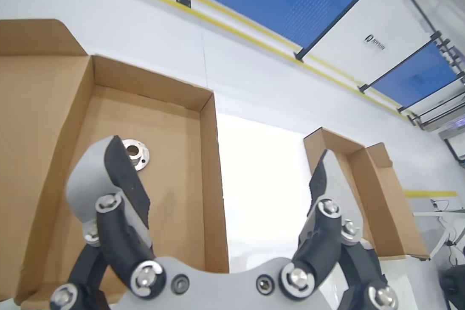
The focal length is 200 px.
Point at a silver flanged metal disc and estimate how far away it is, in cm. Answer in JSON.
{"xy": [138, 151], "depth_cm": 34.0}
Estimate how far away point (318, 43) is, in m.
2.323
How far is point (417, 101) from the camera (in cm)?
340.1
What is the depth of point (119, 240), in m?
0.072
